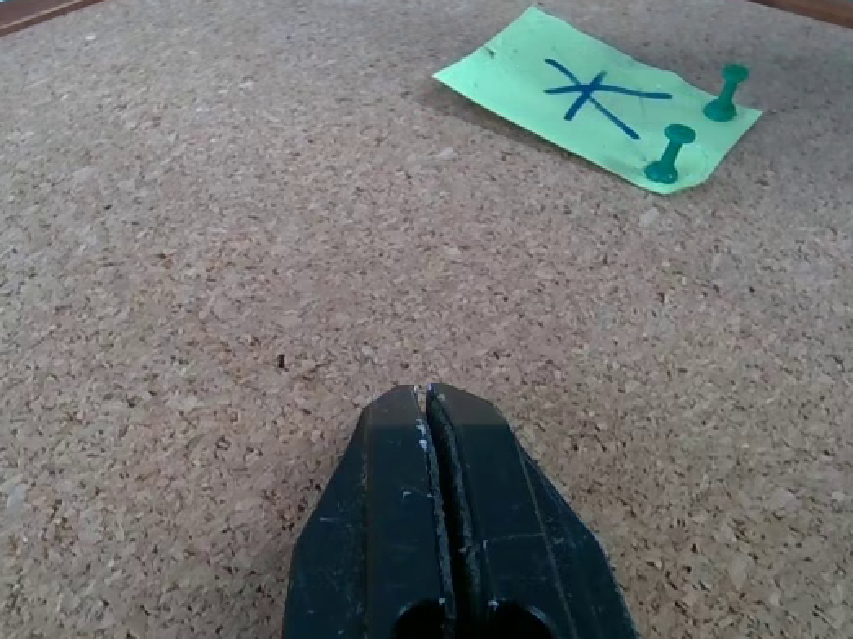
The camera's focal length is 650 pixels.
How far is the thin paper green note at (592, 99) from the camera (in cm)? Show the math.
Actual size ≈ 7.4 cm
Endpoints: (479, 48), (721, 158)
Size in the image = √((721 - 479)² + (158 - 48)²) = 266 px
Distance from the camera = focal length · actual size / size in the image = 650 · 7.4 / 266 = 18.1 cm
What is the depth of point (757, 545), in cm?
9.9
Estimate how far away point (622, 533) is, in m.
0.099
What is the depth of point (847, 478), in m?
0.106
